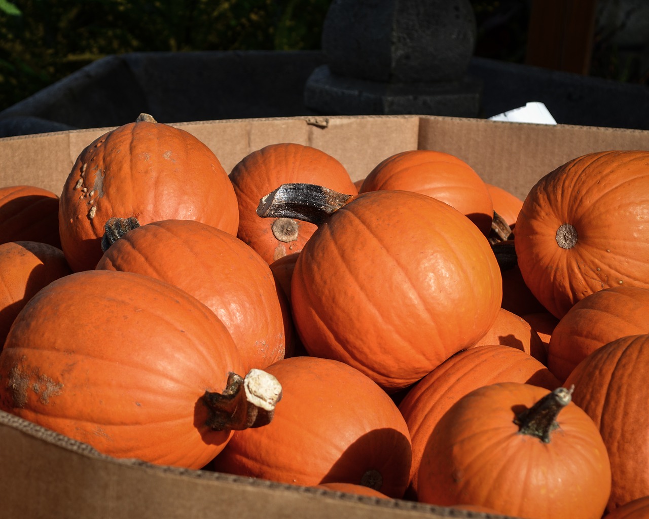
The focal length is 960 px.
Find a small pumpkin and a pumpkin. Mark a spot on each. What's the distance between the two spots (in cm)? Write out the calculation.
Small pumpkin: pixel (324, 433), depth ~ 81.5 cm
Pumpkin: pixel (387, 280), depth ~ 87.9 cm
Gap in the image plane ~ 14.1 cm
Depth gap = 87.9 - 81.5 = 6.4 cm
Straight-line distance = sqrt(gap in the image plane**2 + depth gap**2) = sqrt(14.1**2 + 6.4**2) = 15.5 cm
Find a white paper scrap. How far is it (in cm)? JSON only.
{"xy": [528, 114], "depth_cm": 149.4}
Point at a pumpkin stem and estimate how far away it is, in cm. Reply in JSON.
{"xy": [302, 202], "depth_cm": 96.6}
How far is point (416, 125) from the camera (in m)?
1.411
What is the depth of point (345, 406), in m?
0.832
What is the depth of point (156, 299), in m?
0.801
